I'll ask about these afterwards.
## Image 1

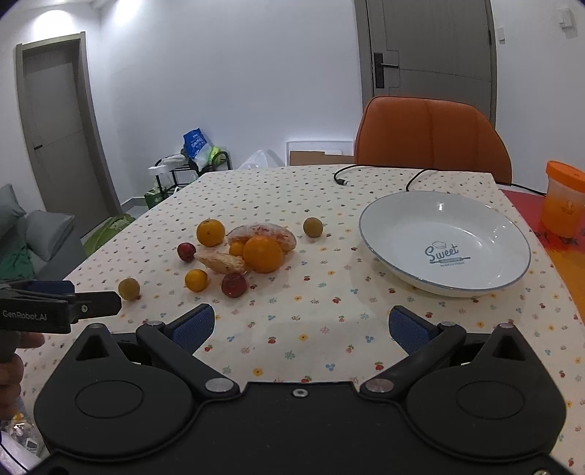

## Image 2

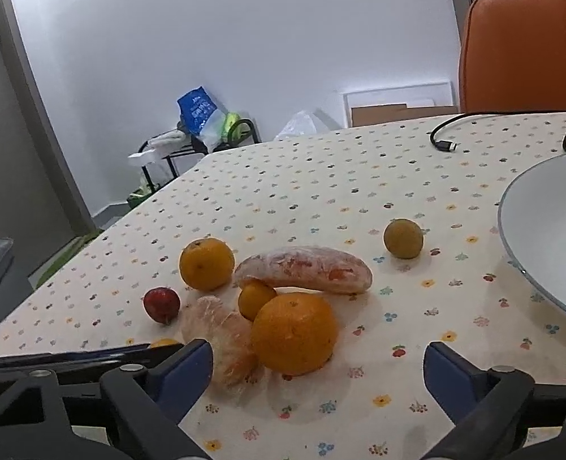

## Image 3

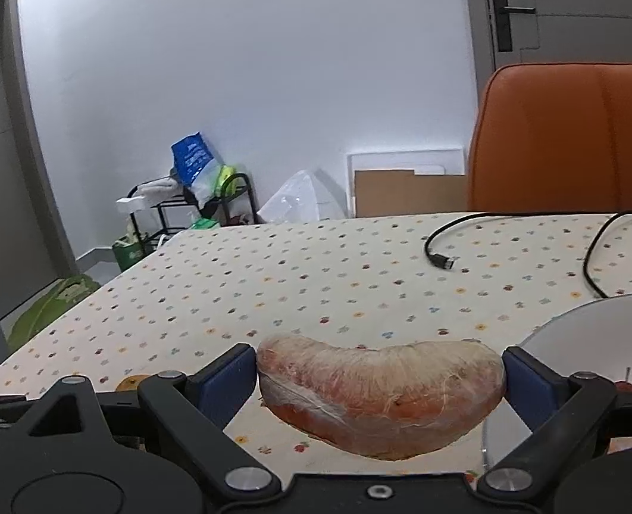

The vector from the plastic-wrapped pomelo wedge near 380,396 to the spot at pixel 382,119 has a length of 64.7 inches.
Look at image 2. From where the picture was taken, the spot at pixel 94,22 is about 81.3 inches away.
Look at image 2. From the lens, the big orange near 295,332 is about 7.6 inches away.
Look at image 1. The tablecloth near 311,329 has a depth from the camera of 9.0 inches.
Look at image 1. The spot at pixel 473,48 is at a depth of 42.9 inches.
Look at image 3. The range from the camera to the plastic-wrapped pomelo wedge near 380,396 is 4.1 inches.
